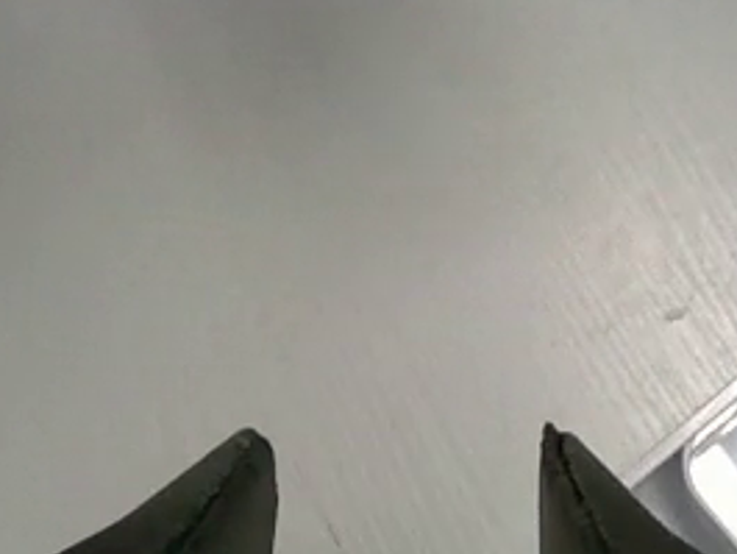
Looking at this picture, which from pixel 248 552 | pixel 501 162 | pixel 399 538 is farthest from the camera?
pixel 501 162

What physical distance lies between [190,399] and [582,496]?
10.66 inches

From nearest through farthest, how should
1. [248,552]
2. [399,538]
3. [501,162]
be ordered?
[248,552] → [399,538] → [501,162]

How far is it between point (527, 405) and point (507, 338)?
0.90 inches

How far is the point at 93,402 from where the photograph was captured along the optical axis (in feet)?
1.248

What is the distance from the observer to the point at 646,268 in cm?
34.6

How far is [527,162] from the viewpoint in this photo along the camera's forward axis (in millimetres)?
367

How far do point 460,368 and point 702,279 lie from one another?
0.082 meters

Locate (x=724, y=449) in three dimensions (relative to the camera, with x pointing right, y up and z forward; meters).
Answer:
(0.108, -0.052, 0.320)

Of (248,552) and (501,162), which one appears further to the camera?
(501,162)

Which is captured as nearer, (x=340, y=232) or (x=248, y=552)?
(x=248, y=552)

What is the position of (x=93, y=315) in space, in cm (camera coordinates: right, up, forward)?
(-9.6, -1.4, 39.0)

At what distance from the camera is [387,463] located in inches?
13.71

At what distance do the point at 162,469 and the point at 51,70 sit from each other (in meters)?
0.161

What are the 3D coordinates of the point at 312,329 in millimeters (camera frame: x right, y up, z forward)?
(-18, -18, 368)

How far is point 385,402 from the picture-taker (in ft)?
1.163

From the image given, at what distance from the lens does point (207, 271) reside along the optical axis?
1.261 feet

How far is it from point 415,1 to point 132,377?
0.544 ft

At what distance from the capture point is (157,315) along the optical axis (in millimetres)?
384

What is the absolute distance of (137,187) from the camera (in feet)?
1.315

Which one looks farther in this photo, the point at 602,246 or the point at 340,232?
the point at 340,232

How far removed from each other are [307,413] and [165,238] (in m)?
0.084

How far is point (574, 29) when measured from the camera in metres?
0.377
